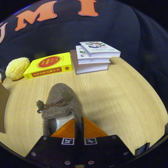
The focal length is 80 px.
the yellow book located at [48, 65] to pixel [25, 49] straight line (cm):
38.8
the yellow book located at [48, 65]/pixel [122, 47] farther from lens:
pixel [122, 47]
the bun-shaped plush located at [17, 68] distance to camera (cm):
27.9
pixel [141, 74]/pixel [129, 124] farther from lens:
pixel [141, 74]
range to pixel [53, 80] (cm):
31.1
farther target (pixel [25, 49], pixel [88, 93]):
pixel [25, 49]
